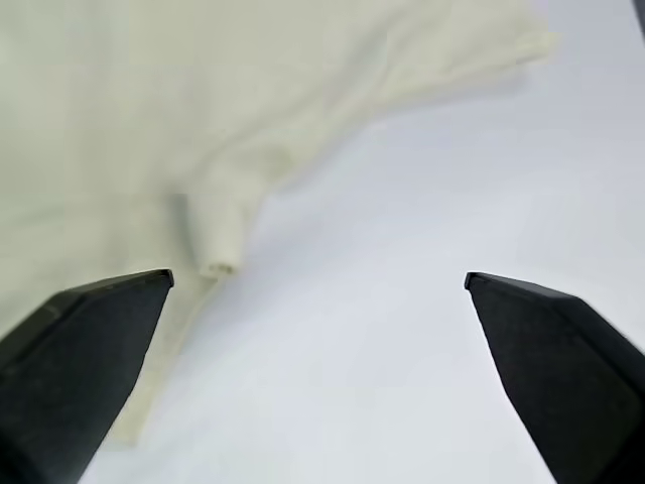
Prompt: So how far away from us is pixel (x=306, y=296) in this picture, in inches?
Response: 7.5in

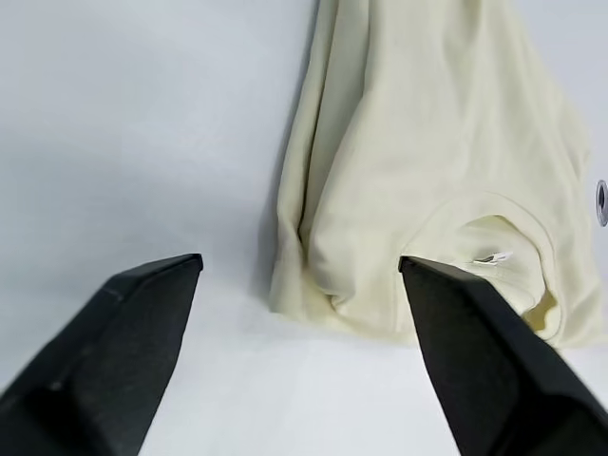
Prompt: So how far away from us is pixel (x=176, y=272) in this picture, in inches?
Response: 3.2in

